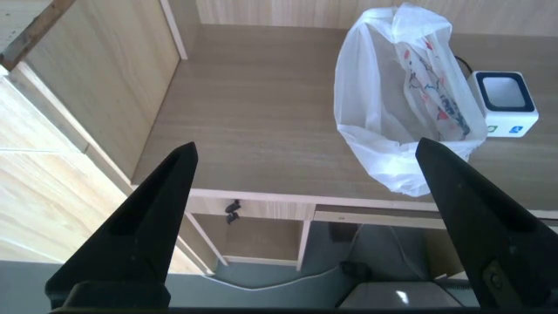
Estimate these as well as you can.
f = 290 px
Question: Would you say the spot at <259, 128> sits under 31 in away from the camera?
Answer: Yep

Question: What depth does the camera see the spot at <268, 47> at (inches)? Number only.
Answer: 26.0

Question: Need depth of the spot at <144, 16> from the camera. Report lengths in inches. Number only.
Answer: 19.0

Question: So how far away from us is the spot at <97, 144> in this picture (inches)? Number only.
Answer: 15.2

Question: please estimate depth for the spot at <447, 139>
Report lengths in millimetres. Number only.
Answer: 466

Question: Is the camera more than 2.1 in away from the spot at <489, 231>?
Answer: Yep

